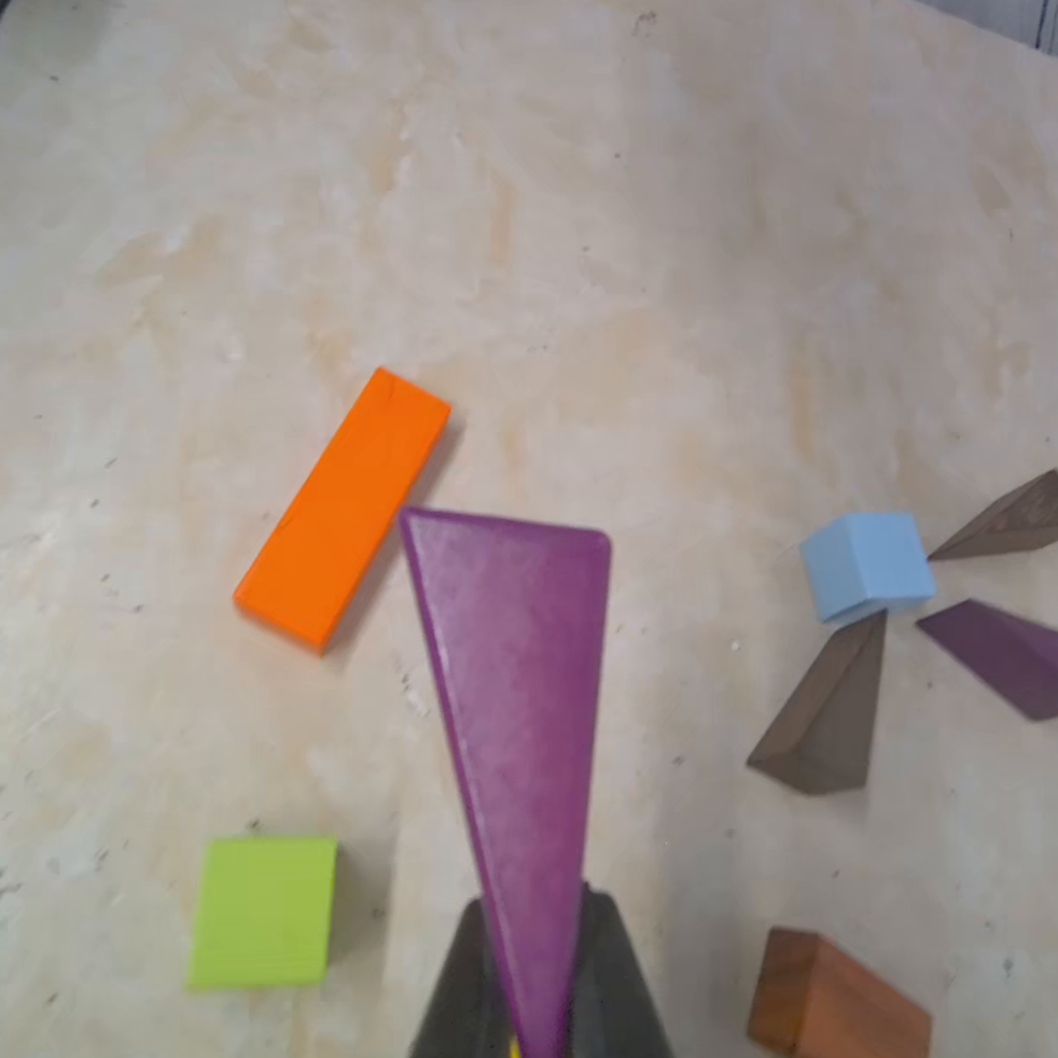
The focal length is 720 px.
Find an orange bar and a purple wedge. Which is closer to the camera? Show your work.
Orange bar: pixel (347, 510), depth ≈ 22.3 cm
Purple wedge: pixel (509, 664), depth ≈ 7.9 cm
Depths: 7.9 < 22.3
Closer to the camera: purple wedge
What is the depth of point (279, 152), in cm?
29.0
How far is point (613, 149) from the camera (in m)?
0.342
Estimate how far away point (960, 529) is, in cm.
30.5
